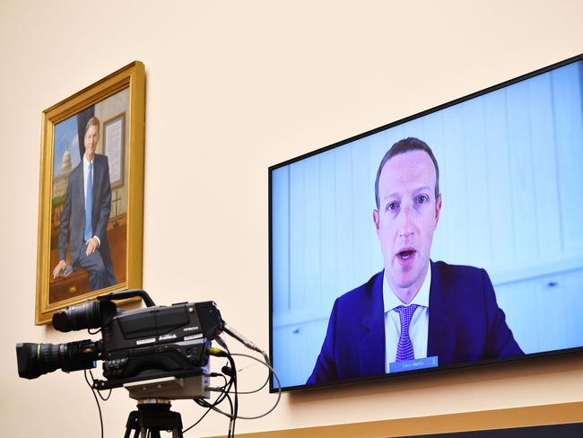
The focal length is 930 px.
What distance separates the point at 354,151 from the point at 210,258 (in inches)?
30.2

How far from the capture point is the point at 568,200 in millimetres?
2193

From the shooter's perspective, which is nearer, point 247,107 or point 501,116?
point 501,116

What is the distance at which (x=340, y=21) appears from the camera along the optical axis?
9.81ft

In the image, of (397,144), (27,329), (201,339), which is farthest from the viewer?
(27,329)

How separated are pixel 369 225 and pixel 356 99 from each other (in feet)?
1.46

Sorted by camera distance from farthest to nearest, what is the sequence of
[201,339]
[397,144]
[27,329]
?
[27,329], [397,144], [201,339]

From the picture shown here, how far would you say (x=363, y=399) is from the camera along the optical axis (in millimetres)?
2615

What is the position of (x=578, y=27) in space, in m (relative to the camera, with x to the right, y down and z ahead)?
(0.72, -0.48, 2.33)

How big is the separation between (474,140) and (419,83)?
331mm

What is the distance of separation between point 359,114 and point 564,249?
890mm

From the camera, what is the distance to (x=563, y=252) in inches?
85.9

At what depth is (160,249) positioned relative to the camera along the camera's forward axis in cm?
347

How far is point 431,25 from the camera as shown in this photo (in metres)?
2.69

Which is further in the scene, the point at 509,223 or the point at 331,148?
the point at 331,148

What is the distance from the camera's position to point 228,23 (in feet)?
11.2

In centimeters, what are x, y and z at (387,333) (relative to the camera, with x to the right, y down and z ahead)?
(27, 32, 257)

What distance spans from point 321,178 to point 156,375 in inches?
37.6

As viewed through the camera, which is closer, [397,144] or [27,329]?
[397,144]

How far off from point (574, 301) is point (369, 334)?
657 mm

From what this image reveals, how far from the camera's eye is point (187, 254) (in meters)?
3.36

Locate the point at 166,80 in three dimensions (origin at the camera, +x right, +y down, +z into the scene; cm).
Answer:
(-49, -55, 365)

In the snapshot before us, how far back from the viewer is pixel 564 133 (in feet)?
7.32
